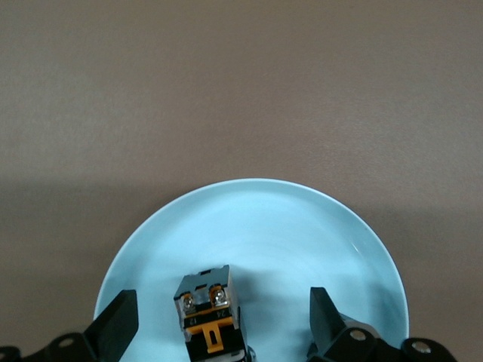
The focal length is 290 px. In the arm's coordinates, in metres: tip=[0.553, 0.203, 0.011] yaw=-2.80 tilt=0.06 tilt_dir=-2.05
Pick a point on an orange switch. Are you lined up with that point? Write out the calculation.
Orange switch: at (210, 312)
Going straight down, the gripper lands at: (225, 294)
Gap right in the picture: about -0.008 m
Gap up in the picture: about -0.005 m
Picture right, in the arm's axes = (cos(yaw), sin(yaw)) = (cos(-2.80), sin(-2.80)) = (-0.942, -0.335)
Picture up, in the arm's axes = (-sin(yaw), cos(yaw)) = (0.335, -0.942)
Move = gap right * picture right + gap up * picture up = -0.008 * (-0.942, -0.335) + (-0.005) * (0.335, -0.942) = (0.006, 0.007) m
Target = tip + move = (0.553, 0.203) + (0.006, 0.007) = (0.559, 0.210) m
Distance to move = sqrt(0.006^2 + 0.007^2) = 0.009 m
Lined up (within 0.02 m)? 0.009 < 0.02, so yes
